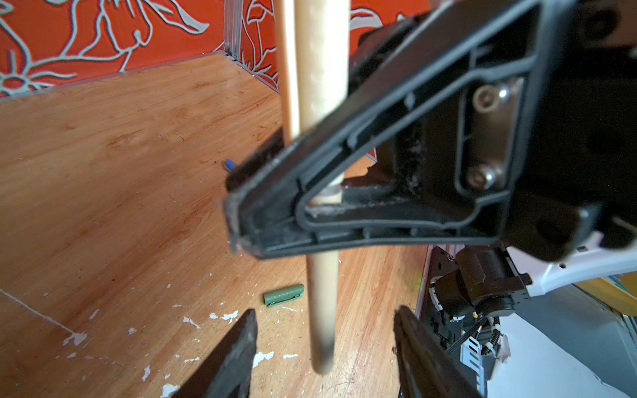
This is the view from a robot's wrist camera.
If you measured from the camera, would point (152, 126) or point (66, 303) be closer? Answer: Point (66, 303)
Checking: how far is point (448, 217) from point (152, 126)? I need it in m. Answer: 0.506 m
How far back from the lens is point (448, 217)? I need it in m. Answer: 0.070 m
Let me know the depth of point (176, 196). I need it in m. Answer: 0.349 m
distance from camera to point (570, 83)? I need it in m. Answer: 0.053 m
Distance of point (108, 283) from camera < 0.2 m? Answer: Nope
